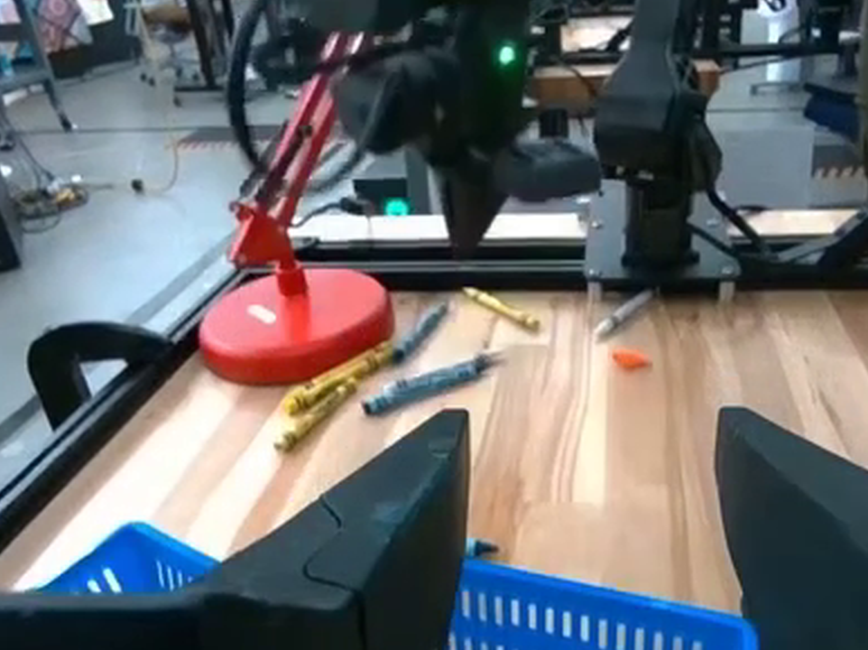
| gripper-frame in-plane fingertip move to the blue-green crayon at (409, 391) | left: 9 cm, down: 16 cm |
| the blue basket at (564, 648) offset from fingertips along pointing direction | 13 cm |
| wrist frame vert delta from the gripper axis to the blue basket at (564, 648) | down: 16 cm |
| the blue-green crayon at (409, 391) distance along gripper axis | 35 cm |
